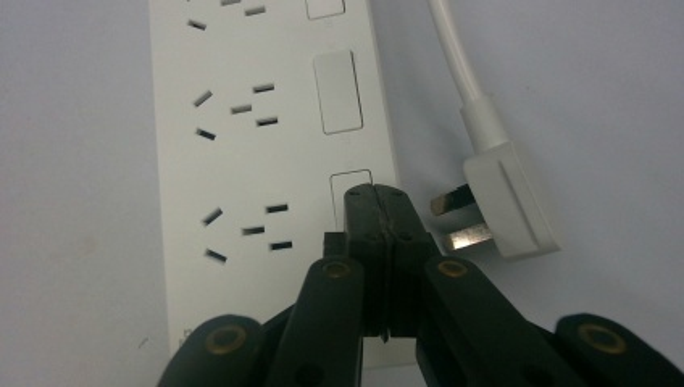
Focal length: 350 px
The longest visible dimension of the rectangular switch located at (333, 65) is 29 mm.
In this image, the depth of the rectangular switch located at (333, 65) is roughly 124 mm.
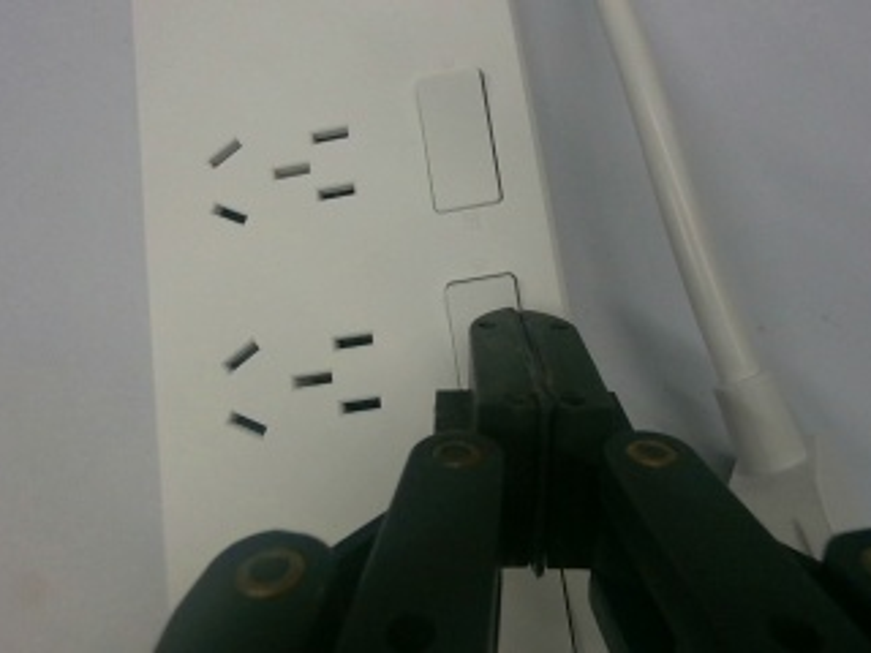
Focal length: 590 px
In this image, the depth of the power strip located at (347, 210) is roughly 121 mm.
